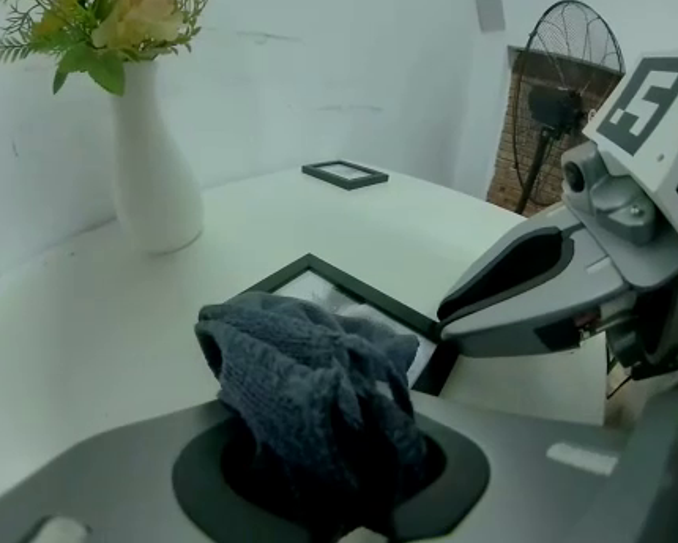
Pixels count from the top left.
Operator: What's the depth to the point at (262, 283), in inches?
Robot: Approximately 7.3 inches
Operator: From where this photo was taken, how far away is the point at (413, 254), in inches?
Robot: Approximately 10.2 inches
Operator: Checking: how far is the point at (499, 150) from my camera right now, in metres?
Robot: Approximately 1.371 metres
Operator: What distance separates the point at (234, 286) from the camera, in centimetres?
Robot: Approximately 20.2 centimetres
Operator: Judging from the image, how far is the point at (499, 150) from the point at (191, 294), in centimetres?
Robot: Approximately 190.5 centimetres
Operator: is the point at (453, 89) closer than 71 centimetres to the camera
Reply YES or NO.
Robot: NO
